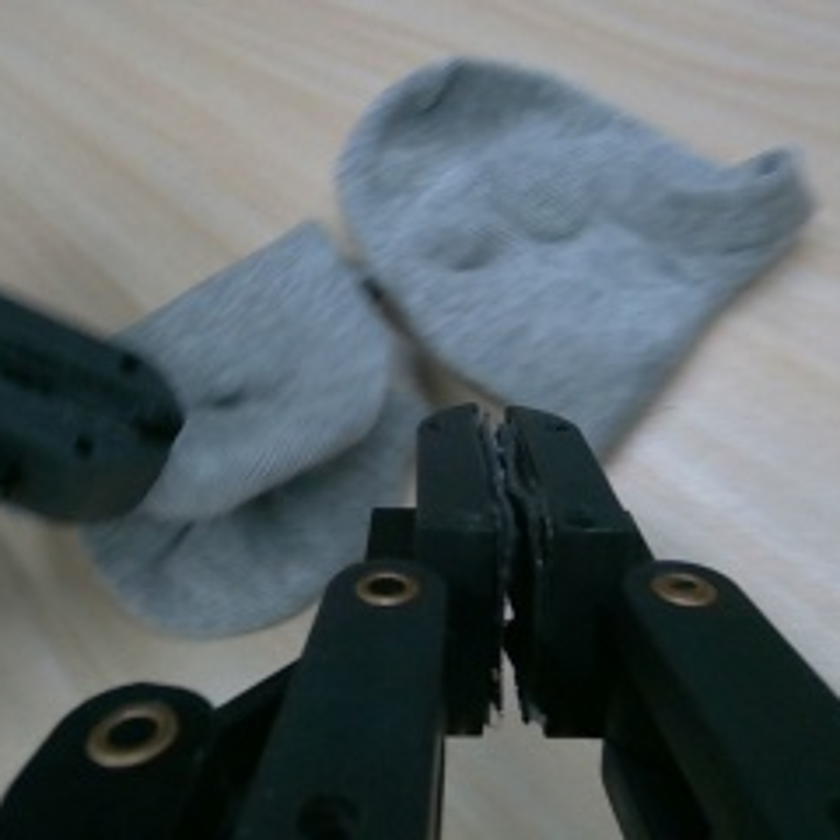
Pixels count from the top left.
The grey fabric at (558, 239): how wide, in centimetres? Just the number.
9.2
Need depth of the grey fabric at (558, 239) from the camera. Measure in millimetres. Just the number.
172
